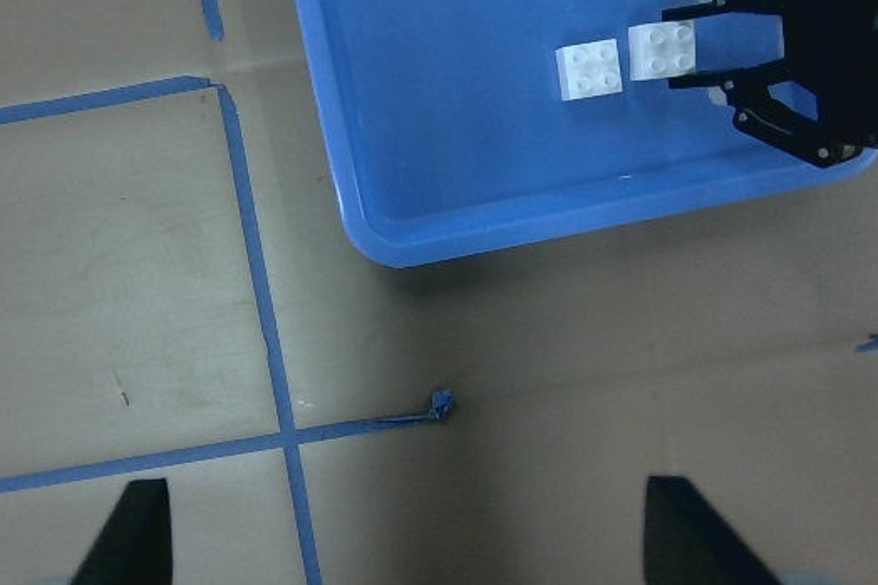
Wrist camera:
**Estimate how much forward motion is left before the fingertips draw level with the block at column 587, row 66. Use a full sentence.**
Only counting the approach direction, the block at column 587, row 66 is forward of the fingertip plane by 32.0 cm.

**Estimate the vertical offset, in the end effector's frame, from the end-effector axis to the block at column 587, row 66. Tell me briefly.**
Move 11.0 cm up.

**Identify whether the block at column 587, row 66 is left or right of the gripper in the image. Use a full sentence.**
In this image, the block at column 587, row 66 sits on the gripper's right.

